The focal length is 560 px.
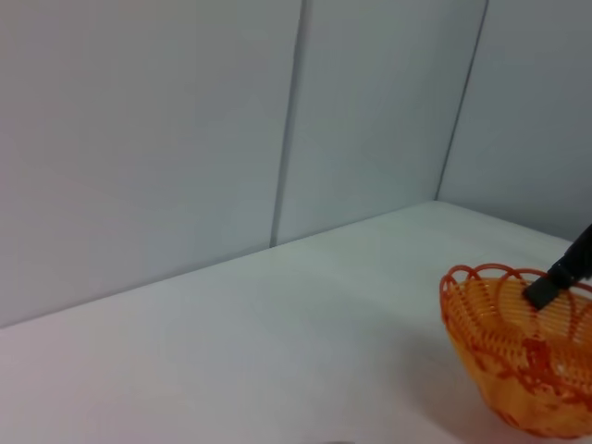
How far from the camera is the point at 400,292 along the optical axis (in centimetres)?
55.3

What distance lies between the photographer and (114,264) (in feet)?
1.489

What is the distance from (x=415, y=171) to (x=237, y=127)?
39.7 centimetres

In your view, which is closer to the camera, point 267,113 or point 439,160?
point 267,113

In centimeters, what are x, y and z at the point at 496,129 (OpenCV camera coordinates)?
(31.0, -14.3, 85.3)

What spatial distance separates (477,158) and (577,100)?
15.7cm

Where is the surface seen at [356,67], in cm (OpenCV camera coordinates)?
(7.3, -17.2, 61.8)

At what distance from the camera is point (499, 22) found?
0.823 metres

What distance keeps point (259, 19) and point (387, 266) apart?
287mm

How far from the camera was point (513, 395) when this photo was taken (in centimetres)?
32.4

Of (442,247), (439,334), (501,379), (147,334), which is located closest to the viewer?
(501,379)

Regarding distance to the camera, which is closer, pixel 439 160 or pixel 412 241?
pixel 412 241

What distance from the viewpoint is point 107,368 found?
371 millimetres

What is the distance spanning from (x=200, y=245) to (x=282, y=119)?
147mm

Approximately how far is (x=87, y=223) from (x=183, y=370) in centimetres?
13.3

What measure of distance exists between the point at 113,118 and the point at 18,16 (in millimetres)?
92

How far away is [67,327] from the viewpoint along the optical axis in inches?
16.08

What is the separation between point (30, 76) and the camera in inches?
13.92

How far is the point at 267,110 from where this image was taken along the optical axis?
0.530 m

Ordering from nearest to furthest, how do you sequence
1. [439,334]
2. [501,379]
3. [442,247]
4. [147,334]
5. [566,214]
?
[501,379]
[147,334]
[439,334]
[442,247]
[566,214]

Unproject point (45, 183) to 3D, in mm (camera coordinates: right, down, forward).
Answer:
(-166, -28, 386)

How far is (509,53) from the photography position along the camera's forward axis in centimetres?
82.3
